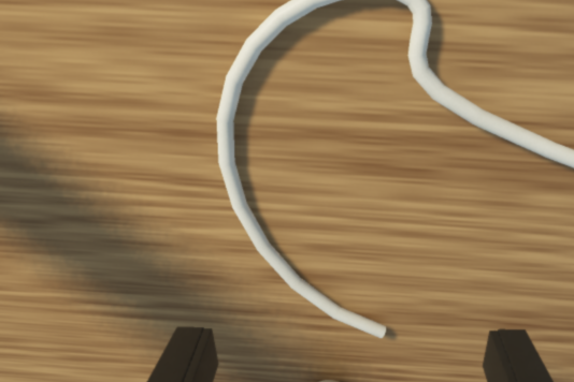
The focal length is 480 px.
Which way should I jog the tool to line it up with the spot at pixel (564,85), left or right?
right

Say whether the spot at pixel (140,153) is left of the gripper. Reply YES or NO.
YES

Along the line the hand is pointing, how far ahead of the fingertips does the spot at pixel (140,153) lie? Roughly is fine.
12 cm

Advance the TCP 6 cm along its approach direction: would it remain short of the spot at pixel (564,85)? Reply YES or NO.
YES

